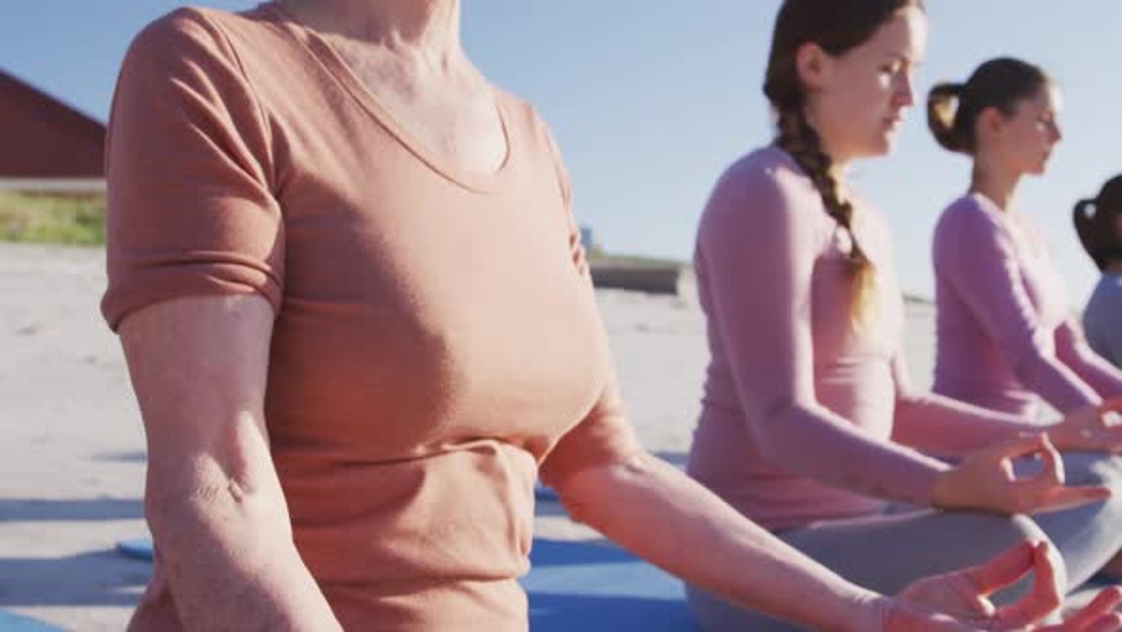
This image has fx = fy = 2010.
Operator: At what distance from the camera does the short sleeve at column 189, row 174 appear? Measure in feet. Digits only.
Robot: 5.0
Operator: Could you check if the pink long-sleeve top at column 811, row 360 is closer to the camera than 3 feet? Yes or no?
Robot: No
Operator: What's the range from the camera to the pink sweater sleeve at column 778, row 339? Measure in feet. Digits only.
Robot: 7.5
Operator: How far does the surface at column 154, row 107 lie from the point of view of this shot? Measure in feet. Digits only.
Robot: 5.1
Operator: Out of the surface at column 908, row 14 and the surface at column 436, row 398, which one is the farther away?
Robot: surface at column 908, row 14
Operator: Quick one: depth of the surface at column 997, row 299? Measure in feet. Digits only.
Robot: 9.8
